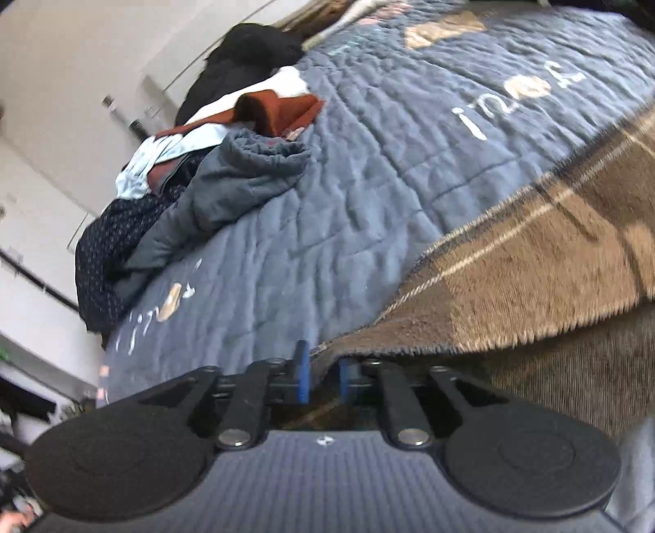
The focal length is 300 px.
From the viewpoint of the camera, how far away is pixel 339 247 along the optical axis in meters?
0.27

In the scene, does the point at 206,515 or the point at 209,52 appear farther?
the point at 209,52

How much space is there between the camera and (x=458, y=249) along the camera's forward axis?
0.624 feet

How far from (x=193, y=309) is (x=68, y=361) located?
163.1 cm

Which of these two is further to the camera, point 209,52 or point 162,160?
point 209,52

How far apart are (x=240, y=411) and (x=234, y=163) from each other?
1.205 ft

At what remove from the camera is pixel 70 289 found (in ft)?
4.57

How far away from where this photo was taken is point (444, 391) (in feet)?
0.24

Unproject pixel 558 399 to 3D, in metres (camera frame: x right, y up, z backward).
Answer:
(0.119, -0.062, -0.111)

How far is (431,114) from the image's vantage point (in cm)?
30.9

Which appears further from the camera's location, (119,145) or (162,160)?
(119,145)

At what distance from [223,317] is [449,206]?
0.25 m

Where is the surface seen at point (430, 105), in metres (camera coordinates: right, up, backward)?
(0.132, 0.210, -0.318)

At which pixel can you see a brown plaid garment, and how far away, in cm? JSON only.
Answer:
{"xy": [532, 267], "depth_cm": 15.6}

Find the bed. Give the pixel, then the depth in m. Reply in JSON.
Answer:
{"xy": [273, 253], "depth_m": 0.322}

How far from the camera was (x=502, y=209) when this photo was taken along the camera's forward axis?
0.19 m

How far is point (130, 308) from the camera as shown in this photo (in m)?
0.49

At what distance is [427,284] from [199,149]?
0.46m

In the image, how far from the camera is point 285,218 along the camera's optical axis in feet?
1.15
